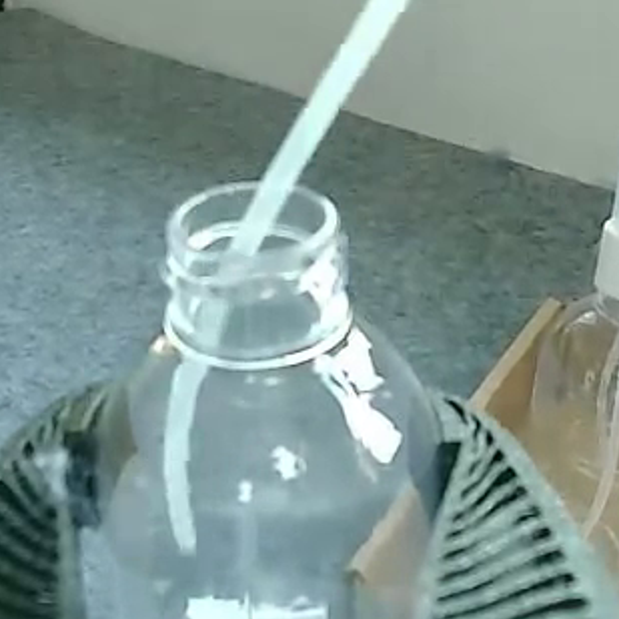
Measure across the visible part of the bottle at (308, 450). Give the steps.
Physical size ≈ 4.2 cm
Opposite edges: (97, 450), (435, 450)
Apparent size = 435 − 97 = 338 px
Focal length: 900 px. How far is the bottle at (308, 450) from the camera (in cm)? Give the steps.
Depth = focal length × physical size / apparent size = 900 × 4.2 / 338 = 11.2 cm
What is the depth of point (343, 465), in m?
0.107
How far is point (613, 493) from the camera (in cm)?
25.9
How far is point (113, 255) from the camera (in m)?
0.446
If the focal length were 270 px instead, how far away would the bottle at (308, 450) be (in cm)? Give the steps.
Depth = focal length × physical size / apparent size = 270 × 4.2 / 338 = 3.4 cm
